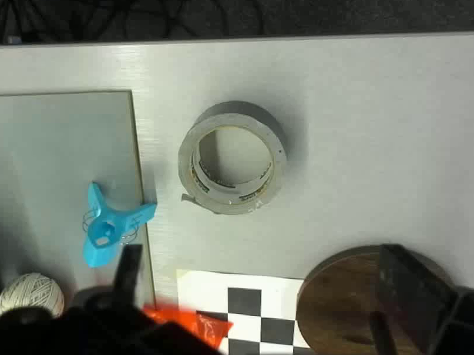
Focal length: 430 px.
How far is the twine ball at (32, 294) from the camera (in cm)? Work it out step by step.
Physical span ≈ 7.7 cm
Endpoints: (0, 294), (63, 295)
Apparent span = √((63 - 0)² + (295 - 294)²) = 63 px
Depth = focal length × physical span / apparent span = 430 × 7.7 / 63 = 52.6 cm
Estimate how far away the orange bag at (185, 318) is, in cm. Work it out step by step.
Physical span ≈ 9.1 cm
Endpoints: (159, 306), (224, 336)
Apparent span = √((224 - 159)² + (336 - 306)²) = 72 px
Depth = focal length × physical span / apparent span = 430 × 9.1 / 72 = 54.3 cm
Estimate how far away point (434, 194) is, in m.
0.42
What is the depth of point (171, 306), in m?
0.56
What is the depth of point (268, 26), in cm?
120.1
